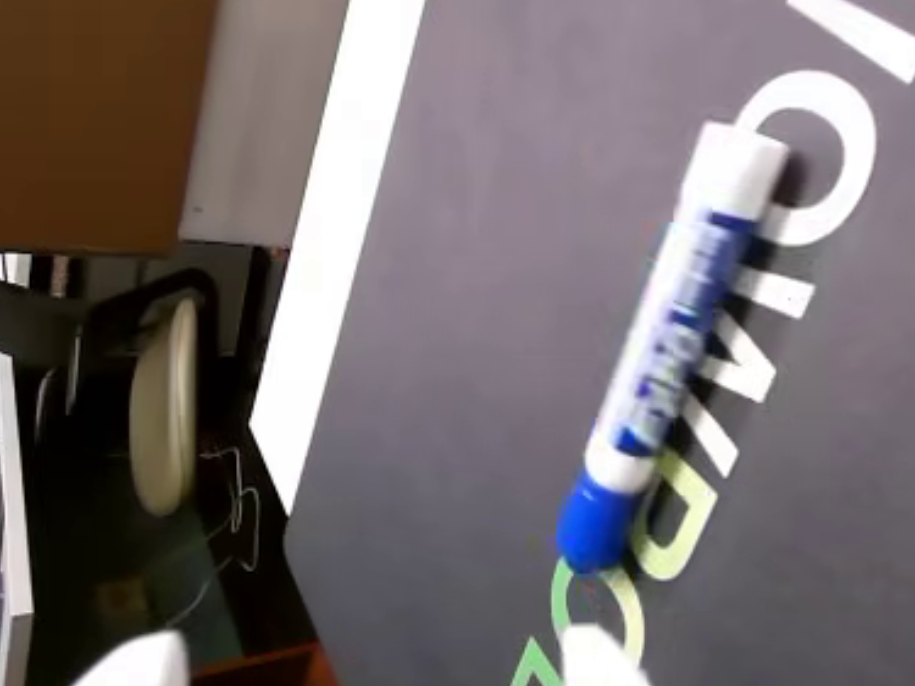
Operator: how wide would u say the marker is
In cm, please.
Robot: about 1.8cm
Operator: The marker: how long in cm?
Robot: about 12.1cm
